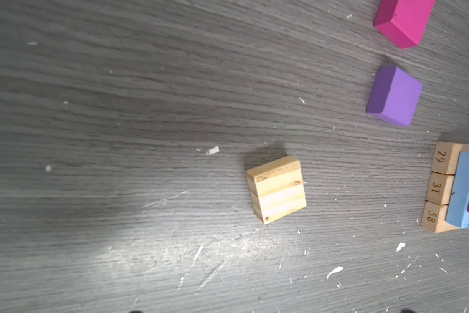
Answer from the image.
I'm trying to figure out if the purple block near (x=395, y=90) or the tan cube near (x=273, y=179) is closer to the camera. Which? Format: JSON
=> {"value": "tan cube"}
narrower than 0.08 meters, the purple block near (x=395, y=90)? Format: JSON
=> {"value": true}
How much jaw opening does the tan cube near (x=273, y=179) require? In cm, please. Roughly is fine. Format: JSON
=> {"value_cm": 3}
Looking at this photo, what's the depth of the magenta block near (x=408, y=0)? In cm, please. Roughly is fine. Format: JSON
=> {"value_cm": 16}
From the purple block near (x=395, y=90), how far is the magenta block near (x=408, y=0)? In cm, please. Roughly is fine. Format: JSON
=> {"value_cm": 5}
